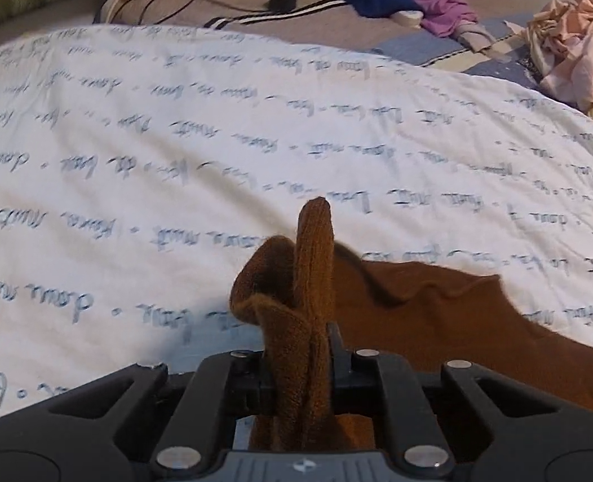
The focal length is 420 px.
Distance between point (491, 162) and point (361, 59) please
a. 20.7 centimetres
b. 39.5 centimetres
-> a.
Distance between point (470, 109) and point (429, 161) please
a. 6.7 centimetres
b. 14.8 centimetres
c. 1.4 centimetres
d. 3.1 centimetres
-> b.
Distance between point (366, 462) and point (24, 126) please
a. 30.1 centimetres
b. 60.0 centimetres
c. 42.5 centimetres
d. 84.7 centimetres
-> c.
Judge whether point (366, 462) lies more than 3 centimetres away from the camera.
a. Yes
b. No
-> a.
